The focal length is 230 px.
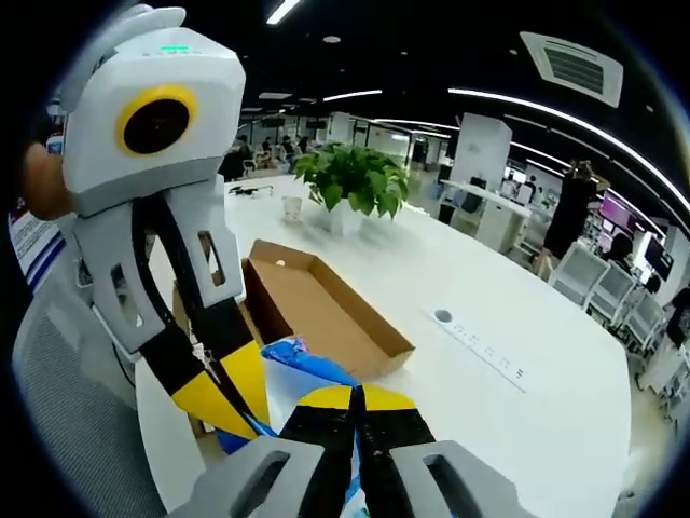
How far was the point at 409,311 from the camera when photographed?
1.517 ft

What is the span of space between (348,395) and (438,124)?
6.43m

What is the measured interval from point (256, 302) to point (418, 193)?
503.1cm

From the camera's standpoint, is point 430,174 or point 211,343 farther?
point 430,174

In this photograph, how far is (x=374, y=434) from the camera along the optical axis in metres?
0.06

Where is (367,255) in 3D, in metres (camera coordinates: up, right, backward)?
(0.062, 0.033, -0.646)

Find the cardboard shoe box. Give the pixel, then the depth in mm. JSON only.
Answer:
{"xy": [323, 314], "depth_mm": 363}

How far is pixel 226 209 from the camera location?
874mm

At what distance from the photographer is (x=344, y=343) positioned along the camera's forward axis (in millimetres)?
313

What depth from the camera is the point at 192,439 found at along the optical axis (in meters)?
0.18

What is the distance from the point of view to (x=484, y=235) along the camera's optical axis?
8.967 feet

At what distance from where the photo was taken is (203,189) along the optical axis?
84mm

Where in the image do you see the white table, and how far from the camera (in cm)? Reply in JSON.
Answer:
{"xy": [506, 301], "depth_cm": 53.9}

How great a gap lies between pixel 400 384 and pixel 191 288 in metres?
0.32

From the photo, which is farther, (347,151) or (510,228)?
(510,228)

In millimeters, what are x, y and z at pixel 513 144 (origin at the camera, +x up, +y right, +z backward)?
(3535, 4198, -4193)

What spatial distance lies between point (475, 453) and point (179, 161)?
40.1cm

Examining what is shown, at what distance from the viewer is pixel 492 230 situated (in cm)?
261.0

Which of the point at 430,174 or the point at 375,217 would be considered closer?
the point at 375,217
